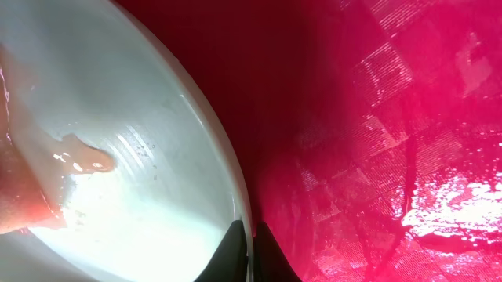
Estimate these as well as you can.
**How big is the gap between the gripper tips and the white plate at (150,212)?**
5.1 centimetres

